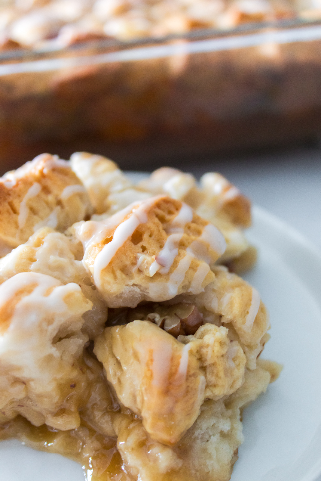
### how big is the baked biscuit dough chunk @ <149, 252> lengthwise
Roughly 0.039 meters at its longest.

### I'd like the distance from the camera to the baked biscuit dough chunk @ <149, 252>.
The baked biscuit dough chunk @ <149, 252> sits about 0.192 meters away.

